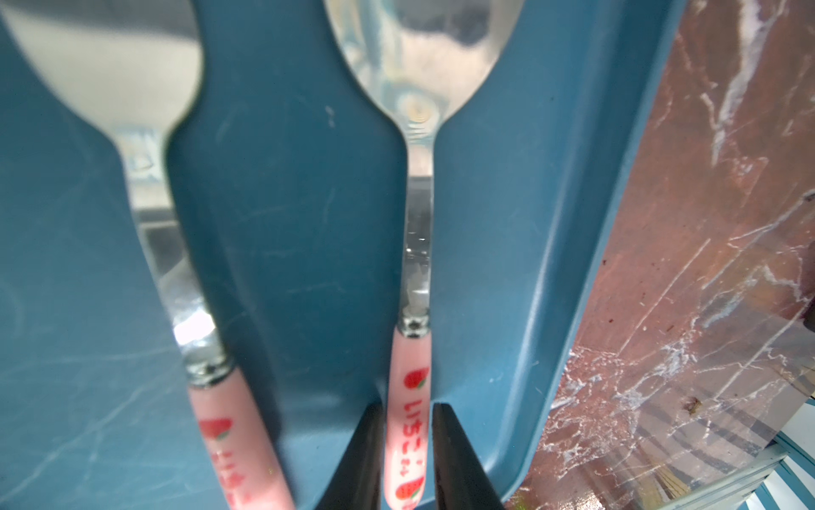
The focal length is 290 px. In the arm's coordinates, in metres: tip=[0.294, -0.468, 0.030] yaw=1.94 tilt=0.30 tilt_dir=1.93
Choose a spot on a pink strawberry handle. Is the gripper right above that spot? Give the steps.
Pink strawberry handle: pixel (233, 431)
Going straight down, the gripper lands at: (407, 415)
Error right in the picture: about -0.046 m
Error up in the picture: about 0.023 m (measured in the arm's xy plane; from this camera angle, the point appears below the landing spot)
Picture right, in the arm's axes = (cos(yaw), sin(yaw)) = (cos(1.94), sin(1.94)) = (-0.361, 0.933)
Picture up, in the arm's axes = (-sin(yaw), cos(yaw)) = (-0.933, -0.361)
Move = error right * picture right + error up * picture up = -0.046 * (-0.361, 0.933) + 0.023 * (-0.933, -0.361) = (-0.005, -0.051) m
New position = tip + move = (0.294, -0.468) + (-0.005, -0.051) = (0.289, -0.519) m
Distance to move = sqrt((-0.005)^2 + (-0.051)^2) = 0.051 m
Lined up (within 0.02 m)? 0.051 >= 0.02, so no
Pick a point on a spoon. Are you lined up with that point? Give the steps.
Spoon: pixel (420, 50)
Going straight down, the gripper lands at: (407, 415)
Error right in the picture: about 0.004 m
Error up in the picture: about 0.096 m
Picture right, in the arm's axes = (cos(yaw), sin(yaw)) = (cos(1.94), sin(1.94)) = (-0.361, 0.933)
Picture up, in the arm's axes = (-sin(yaw), cos(yaw)) = (-0.933, -0.361)
Move = error right * picture right + error up * picture up = 0.004 * (-0.361, 0.933) + 0.096 * (-0.933, -0.361) = (-0.091, -0.031) m
New position = tip + move = (0.294, -0.468) + (-0.091, -0.031) = (0.203, -0.499) m
Distance to move = sqrt((-0.091)^2 + (-0.031)^2) = 0.096 m
Lined up (within 0.02 m)? 0.096 >= 0.02, so no
